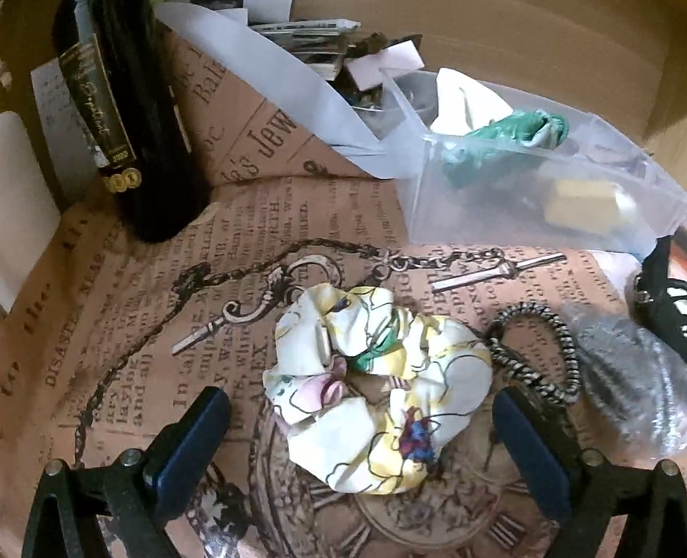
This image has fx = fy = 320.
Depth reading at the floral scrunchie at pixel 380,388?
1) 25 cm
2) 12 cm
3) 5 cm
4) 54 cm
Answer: 2)
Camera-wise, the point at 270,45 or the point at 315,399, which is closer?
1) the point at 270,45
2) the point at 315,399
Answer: 2)
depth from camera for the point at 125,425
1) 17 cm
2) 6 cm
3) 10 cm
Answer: 3)
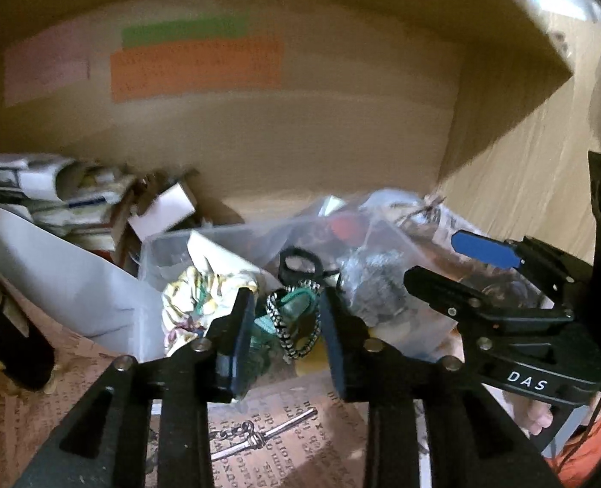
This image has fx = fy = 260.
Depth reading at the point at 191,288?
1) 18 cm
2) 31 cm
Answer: 1)
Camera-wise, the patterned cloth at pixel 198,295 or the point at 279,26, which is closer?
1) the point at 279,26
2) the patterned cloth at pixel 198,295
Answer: 2)
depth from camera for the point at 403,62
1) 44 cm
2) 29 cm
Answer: 2)
